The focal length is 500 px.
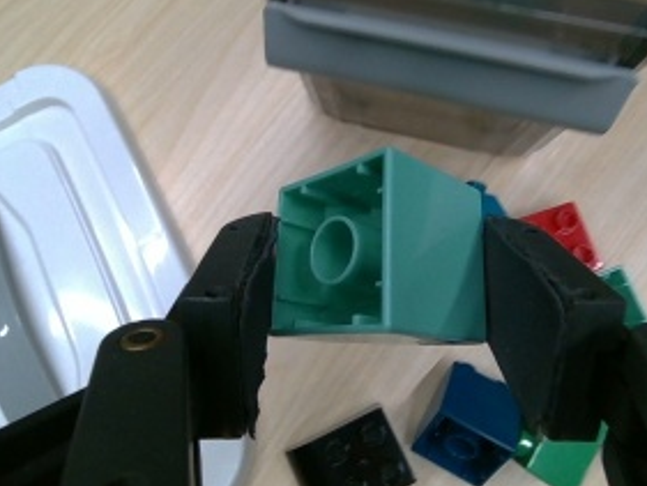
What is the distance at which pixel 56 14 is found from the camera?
28.5cm

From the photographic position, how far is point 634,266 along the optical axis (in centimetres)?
22.6

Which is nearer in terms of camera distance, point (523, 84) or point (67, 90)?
point (523, 84)

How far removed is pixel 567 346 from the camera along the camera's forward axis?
0.072m

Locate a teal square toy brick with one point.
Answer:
(383, 249)

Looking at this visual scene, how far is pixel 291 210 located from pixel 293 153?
0.489 ft

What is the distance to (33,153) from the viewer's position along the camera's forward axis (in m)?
0.259

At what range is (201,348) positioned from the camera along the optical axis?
7.4 centimetres

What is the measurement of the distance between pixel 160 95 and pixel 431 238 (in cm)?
21.9

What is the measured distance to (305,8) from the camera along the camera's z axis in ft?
0.405

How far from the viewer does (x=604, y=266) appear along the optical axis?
0.227 metres

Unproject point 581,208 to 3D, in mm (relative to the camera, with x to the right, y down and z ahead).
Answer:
(123, -16, 234)

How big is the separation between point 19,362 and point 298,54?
0.629ft

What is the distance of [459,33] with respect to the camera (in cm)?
12.0

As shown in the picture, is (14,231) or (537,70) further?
(14,231)

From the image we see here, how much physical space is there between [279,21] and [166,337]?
8.9 centimetres

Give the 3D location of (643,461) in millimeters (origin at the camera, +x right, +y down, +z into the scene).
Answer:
(42, 28, 64)

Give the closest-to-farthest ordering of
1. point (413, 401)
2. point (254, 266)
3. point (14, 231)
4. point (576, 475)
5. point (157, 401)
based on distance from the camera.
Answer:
point (157, 401)
point (254, 266)
point (576, 475)
point (413, 401)
point (14, 231)
